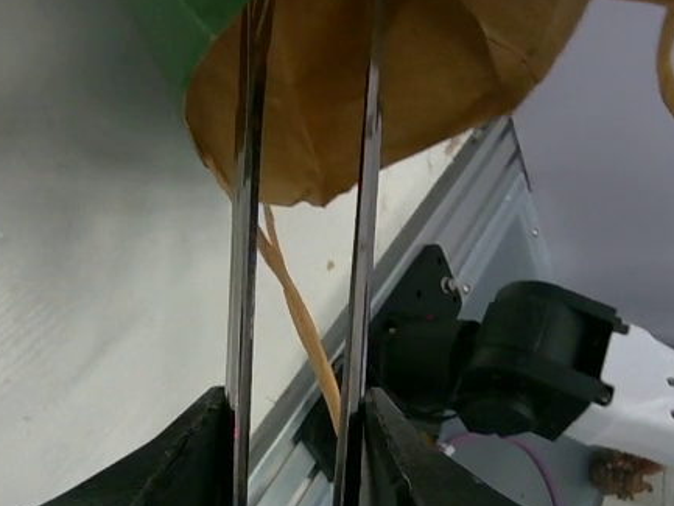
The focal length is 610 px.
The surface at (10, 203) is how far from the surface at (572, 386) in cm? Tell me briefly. It comes to 28.5 cm.
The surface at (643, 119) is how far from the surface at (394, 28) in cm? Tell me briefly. It comes to 40.3 cm.
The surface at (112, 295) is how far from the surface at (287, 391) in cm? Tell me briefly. It comes to 13.3 cm.
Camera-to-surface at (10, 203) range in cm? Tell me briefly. It's 24.8 cm away.
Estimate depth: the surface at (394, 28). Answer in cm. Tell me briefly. Its depth is about 24.8 cm.
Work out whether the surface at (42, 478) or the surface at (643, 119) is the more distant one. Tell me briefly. The surface at (643, 119), by depth.
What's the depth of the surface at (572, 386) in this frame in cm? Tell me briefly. 32.1 cm, roughly.
